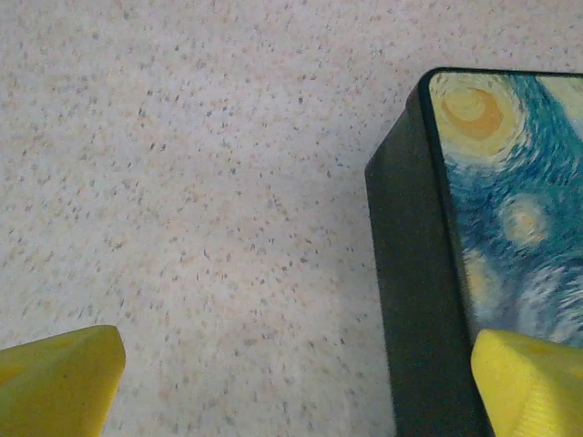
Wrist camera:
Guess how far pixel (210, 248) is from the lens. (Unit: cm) Roughly 20.2cm from the viewpoint.
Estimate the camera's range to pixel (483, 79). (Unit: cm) It's about 15.4cm away.
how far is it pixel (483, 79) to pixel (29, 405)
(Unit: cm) roughly 18.5cm
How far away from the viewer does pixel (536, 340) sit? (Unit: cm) Maybe 7.9cm.
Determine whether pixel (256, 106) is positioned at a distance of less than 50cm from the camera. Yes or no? Yes
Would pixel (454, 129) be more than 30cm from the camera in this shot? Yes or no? No
